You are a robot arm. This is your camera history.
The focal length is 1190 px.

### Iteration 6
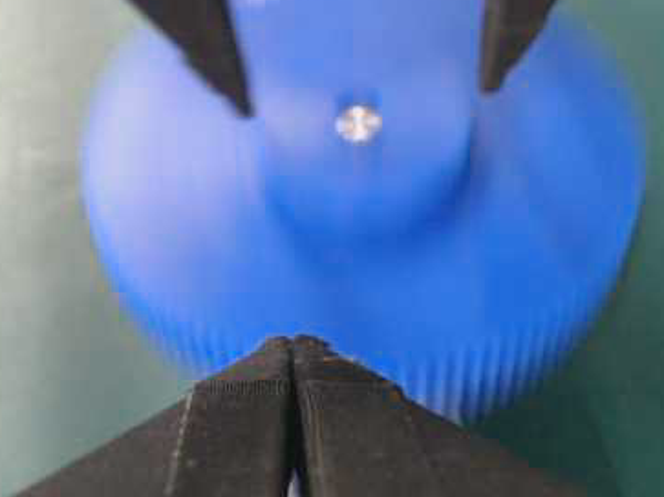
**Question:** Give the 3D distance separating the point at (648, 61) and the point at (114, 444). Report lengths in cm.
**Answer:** 35

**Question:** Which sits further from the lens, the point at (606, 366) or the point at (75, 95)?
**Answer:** point at (75, 95)


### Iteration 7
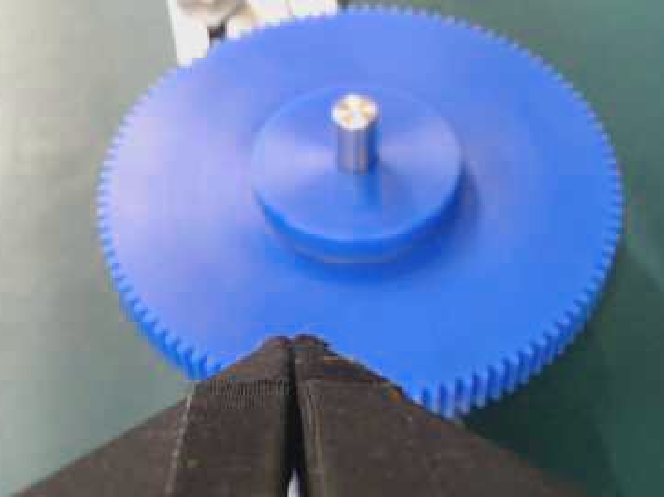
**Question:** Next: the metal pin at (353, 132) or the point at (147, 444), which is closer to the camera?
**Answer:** point at (147, 444)

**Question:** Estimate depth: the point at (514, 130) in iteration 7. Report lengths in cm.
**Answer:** 34

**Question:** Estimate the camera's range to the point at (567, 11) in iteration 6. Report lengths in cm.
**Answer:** 44

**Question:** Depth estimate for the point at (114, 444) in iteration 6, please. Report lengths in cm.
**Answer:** 11

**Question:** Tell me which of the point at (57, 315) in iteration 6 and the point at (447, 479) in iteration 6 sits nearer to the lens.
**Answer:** point at (447, 479) in iteration 6

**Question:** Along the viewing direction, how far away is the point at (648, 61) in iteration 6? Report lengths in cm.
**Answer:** 43

